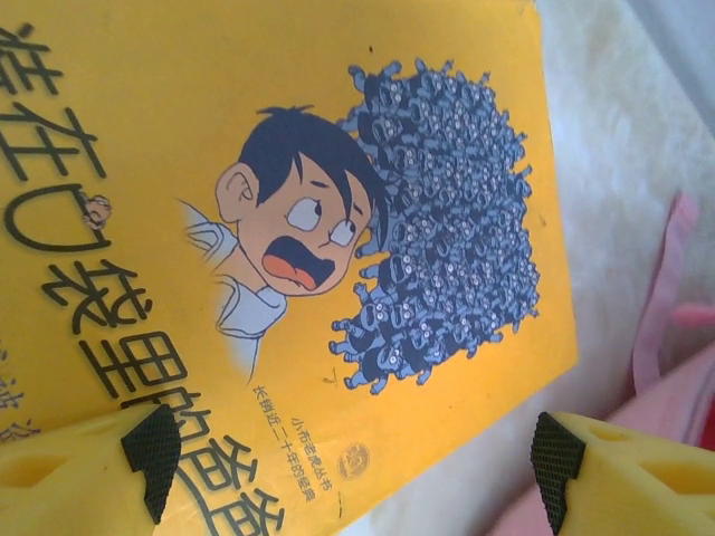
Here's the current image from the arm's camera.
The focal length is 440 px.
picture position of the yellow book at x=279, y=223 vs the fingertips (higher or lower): higher
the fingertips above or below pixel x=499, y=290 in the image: below
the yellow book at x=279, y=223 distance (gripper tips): 52 mm
